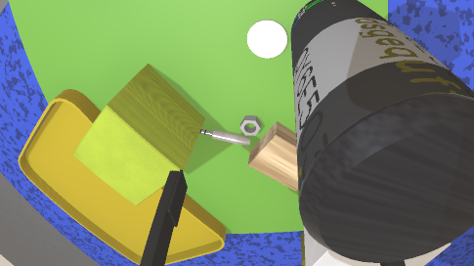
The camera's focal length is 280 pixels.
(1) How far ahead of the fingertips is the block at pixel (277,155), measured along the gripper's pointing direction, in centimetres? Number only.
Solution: 4.7
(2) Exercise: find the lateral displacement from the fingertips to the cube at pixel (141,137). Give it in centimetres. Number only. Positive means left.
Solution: 7.1
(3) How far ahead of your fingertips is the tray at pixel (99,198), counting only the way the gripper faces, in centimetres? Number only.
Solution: 6.8
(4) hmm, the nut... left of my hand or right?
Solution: left
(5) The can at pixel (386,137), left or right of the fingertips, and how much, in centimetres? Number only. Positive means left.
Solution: -2.0
